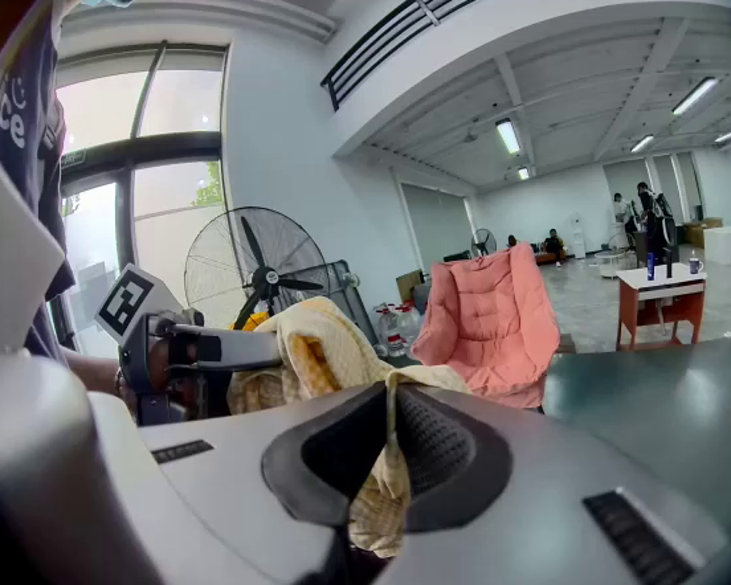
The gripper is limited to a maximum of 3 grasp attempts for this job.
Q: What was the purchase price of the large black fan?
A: The price of the fan cannot be determined from the photo.
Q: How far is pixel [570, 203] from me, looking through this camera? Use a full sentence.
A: From the lens, pixel [570, 203] is about 11.0 feet away.
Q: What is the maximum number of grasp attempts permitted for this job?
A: The maximum permitted is 3 grasp attempts.
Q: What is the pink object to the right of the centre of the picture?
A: It is a padded, tufted seat or chair cushion.
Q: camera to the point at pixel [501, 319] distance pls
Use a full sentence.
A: The camera is separated from the point at pixel [501, 319] by 3.2 feet.
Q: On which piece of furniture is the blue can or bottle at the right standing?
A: On the small desk.
